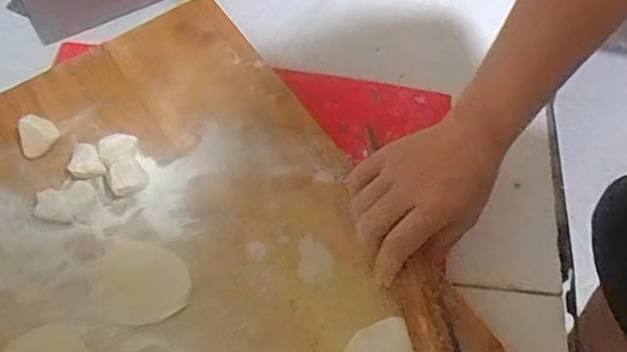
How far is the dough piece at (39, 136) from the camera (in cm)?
47.7
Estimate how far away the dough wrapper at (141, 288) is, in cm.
43.2
